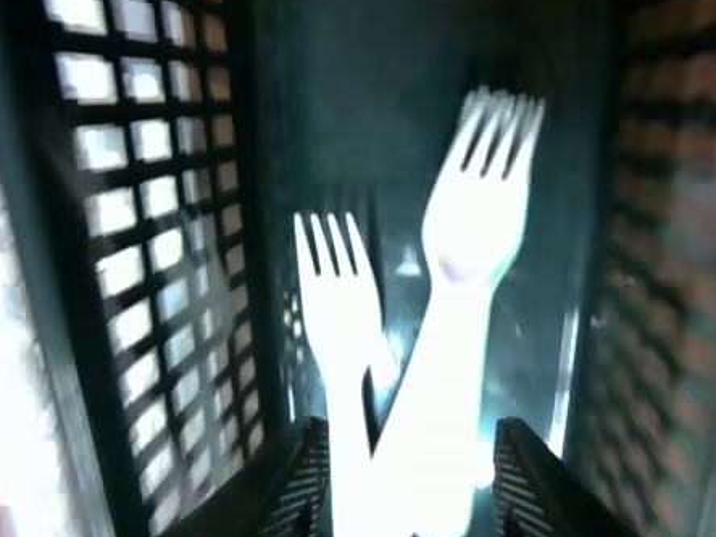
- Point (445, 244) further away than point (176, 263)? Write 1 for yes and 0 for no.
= 1
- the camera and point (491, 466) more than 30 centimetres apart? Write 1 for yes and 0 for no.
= 0
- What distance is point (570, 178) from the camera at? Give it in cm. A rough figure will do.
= 15
